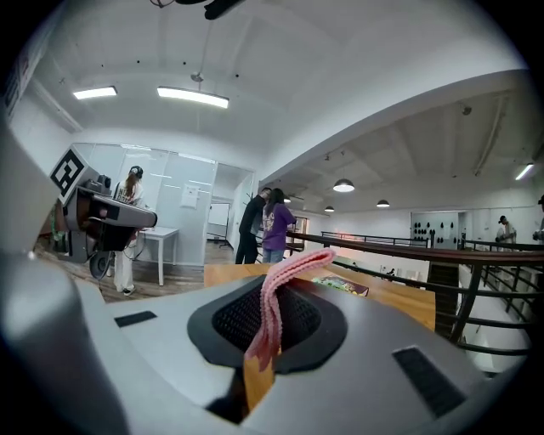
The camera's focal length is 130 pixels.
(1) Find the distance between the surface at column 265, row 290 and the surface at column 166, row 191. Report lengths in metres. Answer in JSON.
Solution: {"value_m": 3.131}
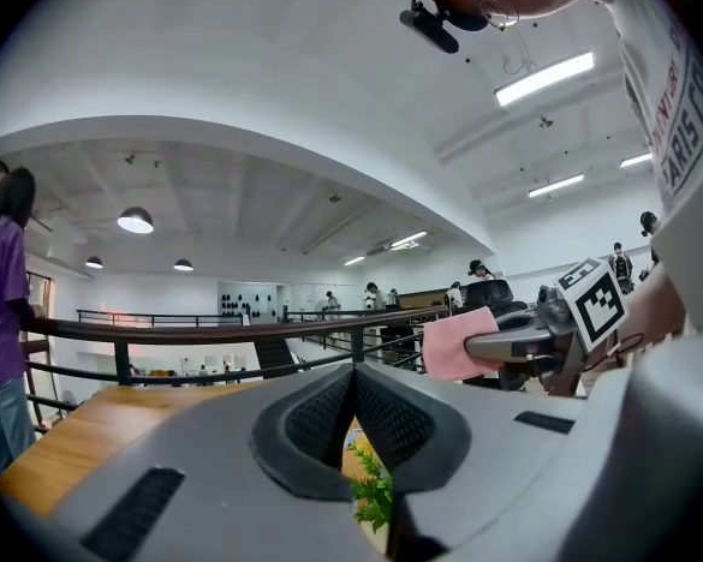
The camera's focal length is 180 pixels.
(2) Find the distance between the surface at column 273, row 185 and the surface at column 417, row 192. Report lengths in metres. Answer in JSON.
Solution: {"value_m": 2.642}
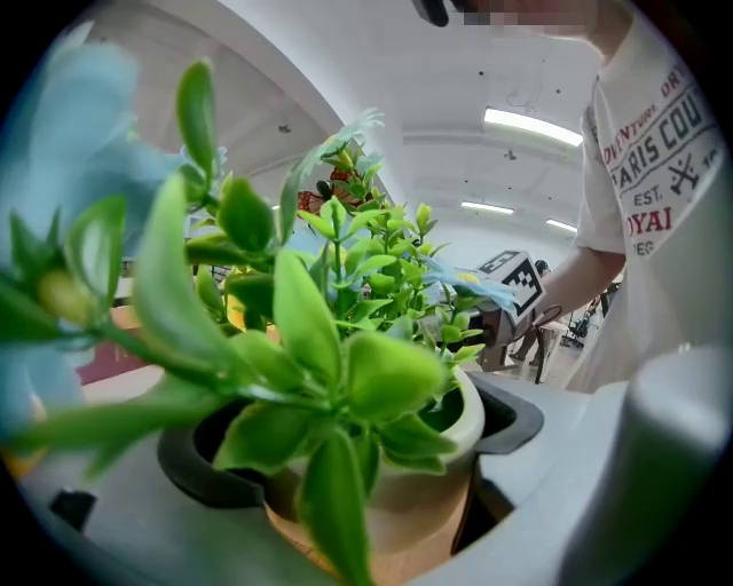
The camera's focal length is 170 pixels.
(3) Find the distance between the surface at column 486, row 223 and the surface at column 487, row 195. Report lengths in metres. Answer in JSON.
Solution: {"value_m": 0.754}
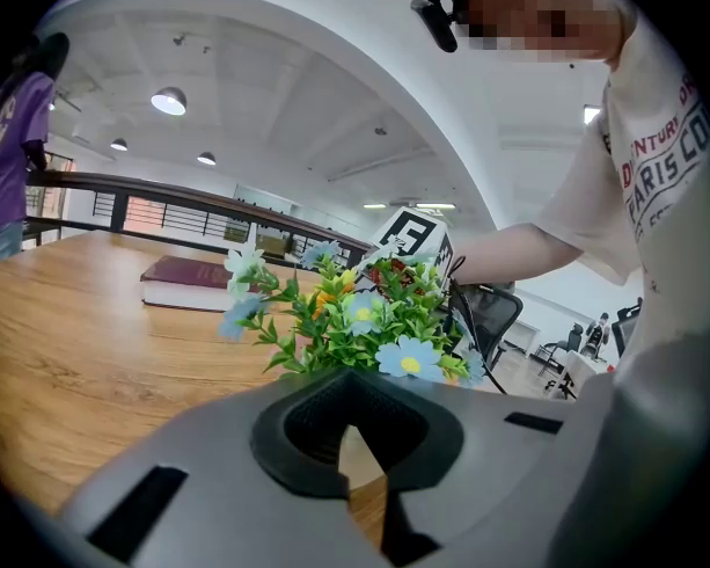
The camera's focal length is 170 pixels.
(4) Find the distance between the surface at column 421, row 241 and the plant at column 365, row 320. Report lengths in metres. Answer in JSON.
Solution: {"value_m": 0.107}
